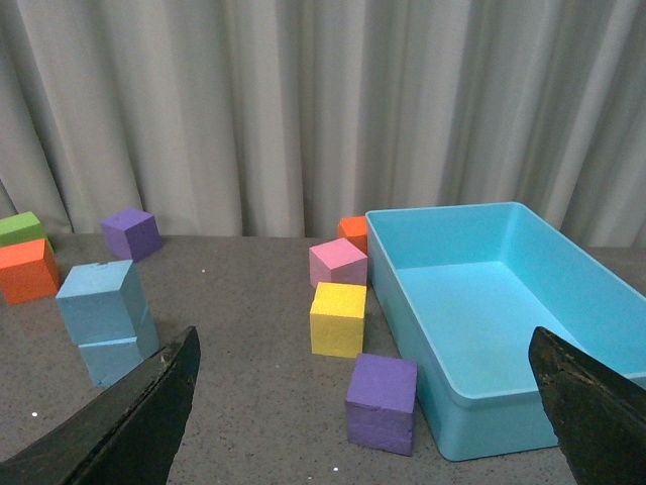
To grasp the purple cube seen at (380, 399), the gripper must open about 2.3 in.
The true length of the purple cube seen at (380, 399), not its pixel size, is 3.2 in.
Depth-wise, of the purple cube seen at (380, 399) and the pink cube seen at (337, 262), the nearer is the purple cube.
